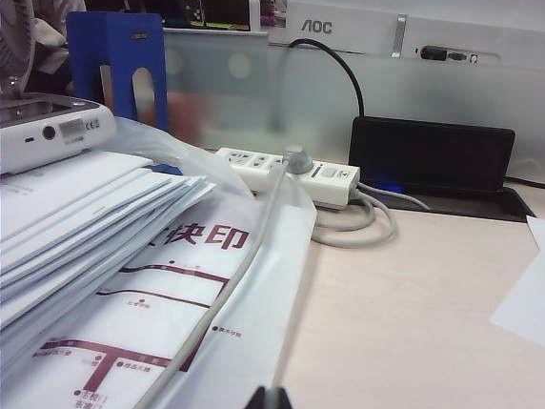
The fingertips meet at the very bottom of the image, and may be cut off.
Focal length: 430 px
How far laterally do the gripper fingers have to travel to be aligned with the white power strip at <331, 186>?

Roughly 27 mm right for the white power strip at <331, 186>.

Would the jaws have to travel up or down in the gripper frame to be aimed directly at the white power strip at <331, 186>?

To aim directly at the white power strip at <331, 186>, the end effector must shift, in its own frame, down.

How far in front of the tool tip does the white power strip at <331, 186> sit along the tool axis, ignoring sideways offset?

Close to 405 mm.

